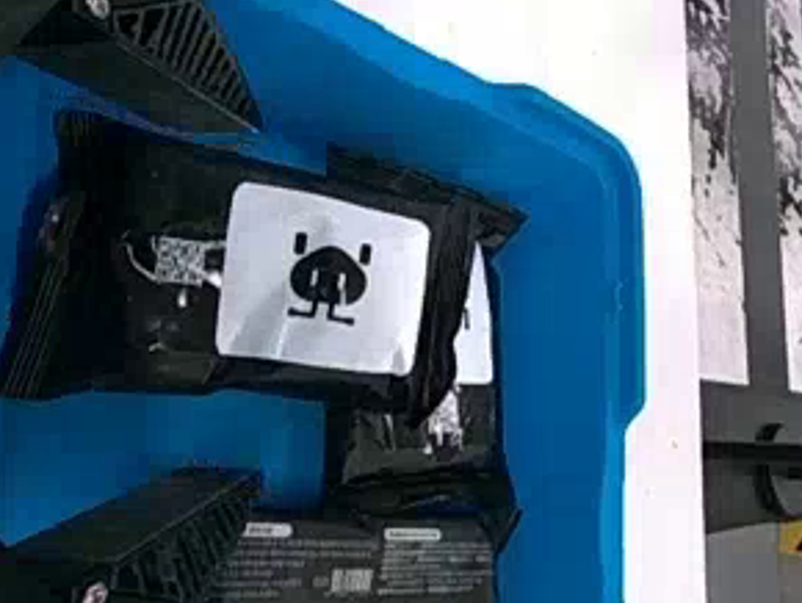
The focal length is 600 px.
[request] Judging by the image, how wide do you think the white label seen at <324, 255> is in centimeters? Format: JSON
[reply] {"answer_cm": 6.5}
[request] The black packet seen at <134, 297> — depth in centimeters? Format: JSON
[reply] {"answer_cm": 17.0}
